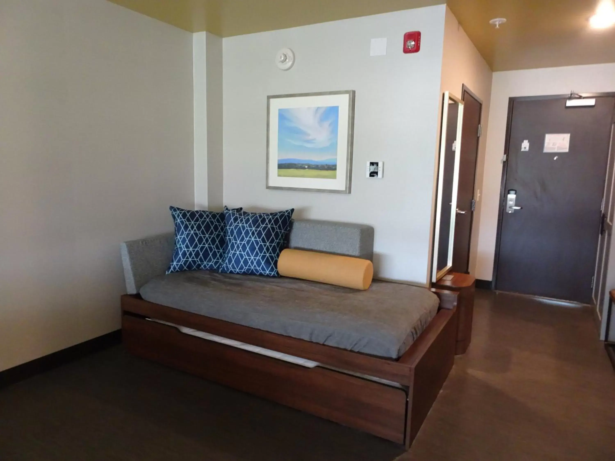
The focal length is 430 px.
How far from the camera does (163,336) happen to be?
2.68 m

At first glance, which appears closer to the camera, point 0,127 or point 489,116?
point 0,127

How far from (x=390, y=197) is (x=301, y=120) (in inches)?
36.4

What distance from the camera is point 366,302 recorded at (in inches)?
95.1

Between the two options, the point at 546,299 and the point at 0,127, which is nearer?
the point at 0,127

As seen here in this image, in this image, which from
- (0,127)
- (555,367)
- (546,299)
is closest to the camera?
(0,127)

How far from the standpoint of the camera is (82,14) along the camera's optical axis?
270cm

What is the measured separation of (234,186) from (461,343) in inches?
87.1

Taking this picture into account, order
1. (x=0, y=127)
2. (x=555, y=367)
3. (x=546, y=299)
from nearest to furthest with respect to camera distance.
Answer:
(x=0, y=127), (x=555, y=367), (x=546, y=299)

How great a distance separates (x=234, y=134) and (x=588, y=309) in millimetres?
3750

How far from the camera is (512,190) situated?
4535mm

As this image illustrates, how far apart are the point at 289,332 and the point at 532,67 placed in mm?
3734

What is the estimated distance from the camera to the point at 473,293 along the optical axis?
10.2 feet

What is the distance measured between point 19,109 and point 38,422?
1.69 meters

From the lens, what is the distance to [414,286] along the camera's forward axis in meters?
2.81

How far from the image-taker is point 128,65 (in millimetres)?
3020

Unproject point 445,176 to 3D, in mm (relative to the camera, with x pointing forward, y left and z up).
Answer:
(3234, -1038, 407)

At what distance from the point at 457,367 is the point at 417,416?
0.94 m

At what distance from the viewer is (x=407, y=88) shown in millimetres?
2920

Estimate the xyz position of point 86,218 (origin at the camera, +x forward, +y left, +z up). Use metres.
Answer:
(2.84, 1.46, 0.08)

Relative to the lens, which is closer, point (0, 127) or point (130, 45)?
point (0, 127)

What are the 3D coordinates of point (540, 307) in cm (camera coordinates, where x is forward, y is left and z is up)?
(420, -228, -75)

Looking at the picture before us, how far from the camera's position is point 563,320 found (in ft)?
12.5
